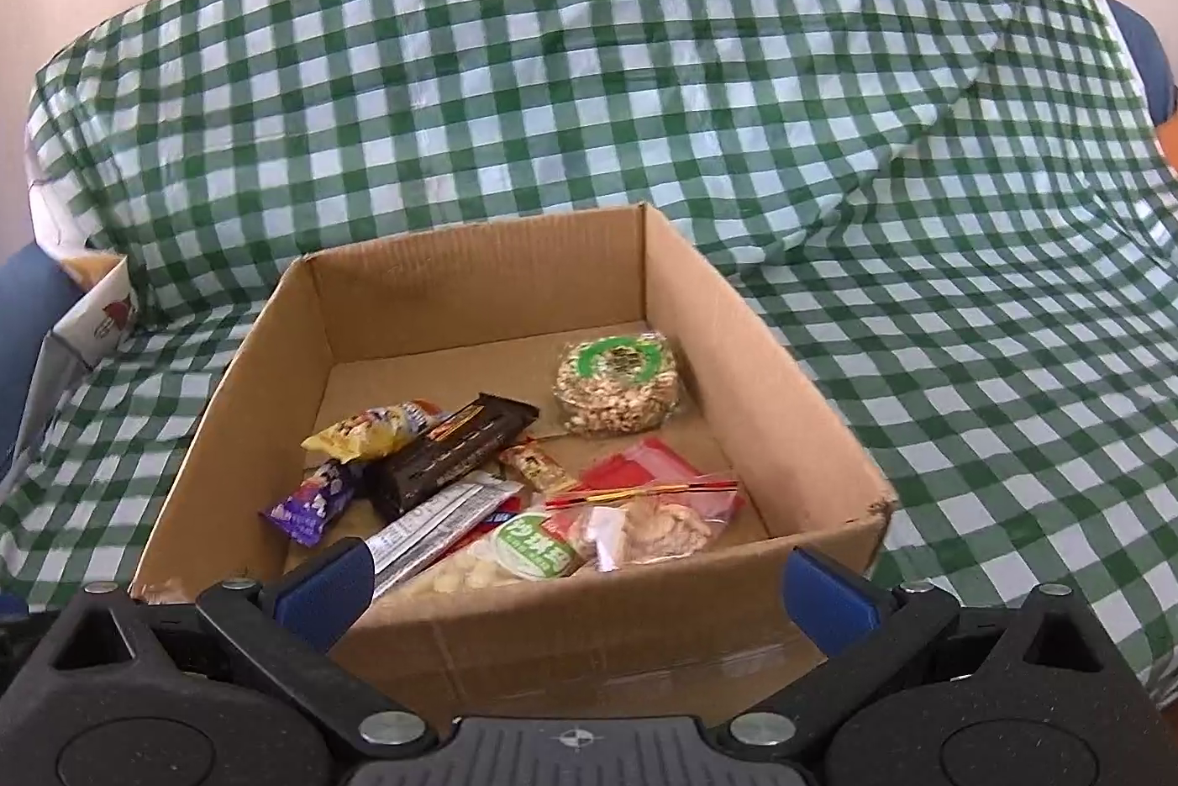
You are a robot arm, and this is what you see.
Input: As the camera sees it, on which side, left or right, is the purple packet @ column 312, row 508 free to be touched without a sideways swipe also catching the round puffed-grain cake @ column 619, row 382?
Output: left
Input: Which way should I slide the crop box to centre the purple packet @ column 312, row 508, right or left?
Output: left
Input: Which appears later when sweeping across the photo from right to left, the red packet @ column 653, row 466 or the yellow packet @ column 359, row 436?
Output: the yellow packet
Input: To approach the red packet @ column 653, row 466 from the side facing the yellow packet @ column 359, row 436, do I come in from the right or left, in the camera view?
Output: left
